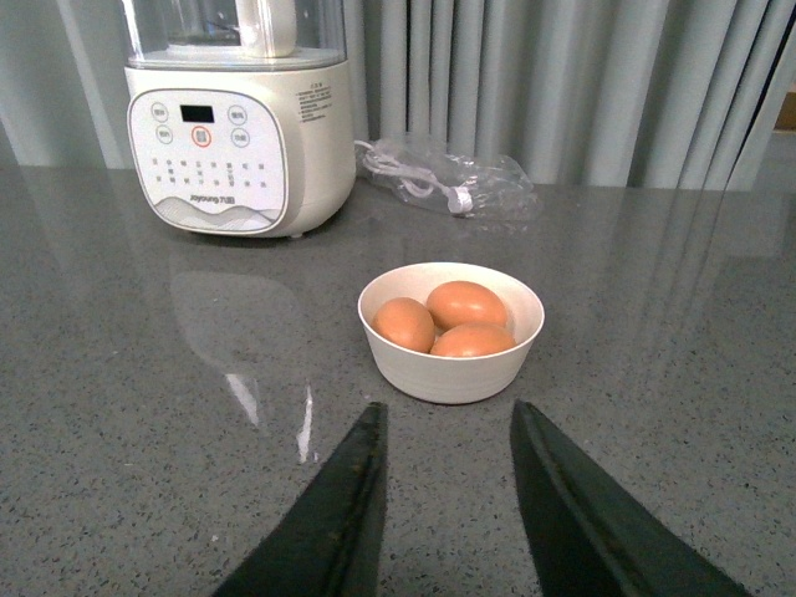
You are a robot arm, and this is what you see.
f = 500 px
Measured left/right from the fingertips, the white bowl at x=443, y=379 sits 17 millimeters right.
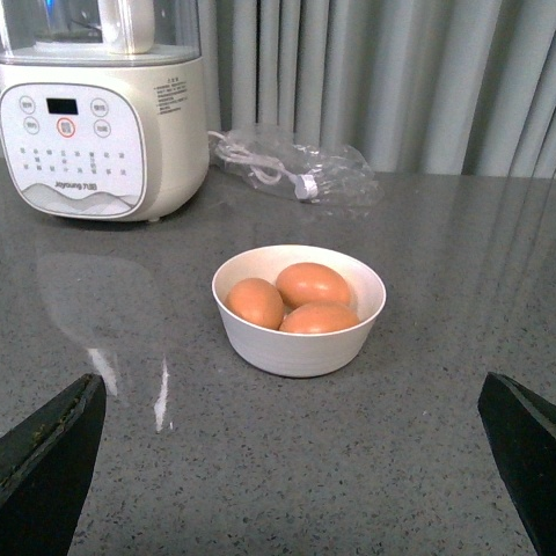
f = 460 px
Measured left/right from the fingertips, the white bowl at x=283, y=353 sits 14 millimeters right.
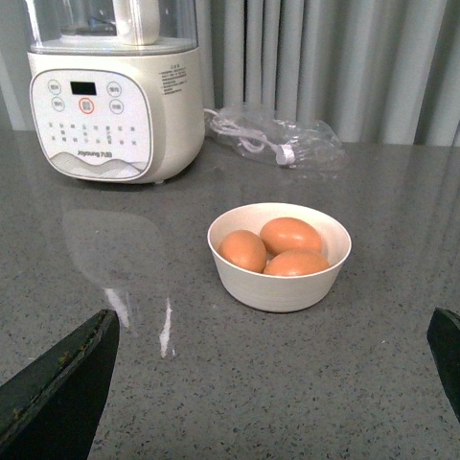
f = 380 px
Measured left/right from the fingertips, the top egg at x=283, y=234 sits 33 millimeters right.
